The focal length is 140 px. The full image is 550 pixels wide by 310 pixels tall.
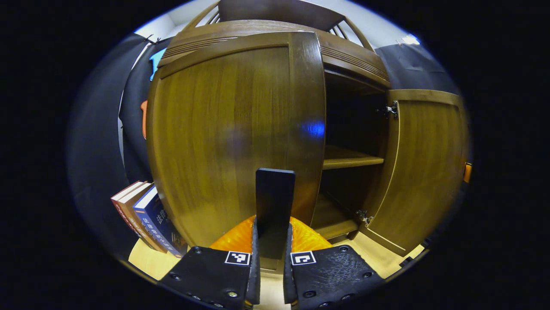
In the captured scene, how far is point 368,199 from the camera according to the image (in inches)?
13.37

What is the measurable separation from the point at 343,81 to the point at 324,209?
0.504m

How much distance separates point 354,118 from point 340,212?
399 millimetres

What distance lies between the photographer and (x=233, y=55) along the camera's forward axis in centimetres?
14.2

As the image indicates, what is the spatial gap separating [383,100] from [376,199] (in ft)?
1.044

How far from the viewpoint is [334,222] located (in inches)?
15.42

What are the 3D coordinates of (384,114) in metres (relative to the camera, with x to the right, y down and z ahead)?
(0.295, -0.127, 0.263)

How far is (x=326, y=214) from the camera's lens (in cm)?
45.4

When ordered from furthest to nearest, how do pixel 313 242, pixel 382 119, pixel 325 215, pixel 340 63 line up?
pixel 325 215, pixel 382 119, pixel 340 63, pixel 313 242

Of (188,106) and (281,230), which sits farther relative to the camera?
(188,106)

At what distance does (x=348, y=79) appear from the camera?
222 millimetres

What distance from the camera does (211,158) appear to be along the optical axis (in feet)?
0.595

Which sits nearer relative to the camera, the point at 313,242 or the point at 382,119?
the point at 313,242

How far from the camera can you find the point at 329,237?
32.5 cm

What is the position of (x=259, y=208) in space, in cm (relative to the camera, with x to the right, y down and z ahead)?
(-1.3, 5.3, 11.6)

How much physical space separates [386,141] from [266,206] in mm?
358

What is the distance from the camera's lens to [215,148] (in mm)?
178

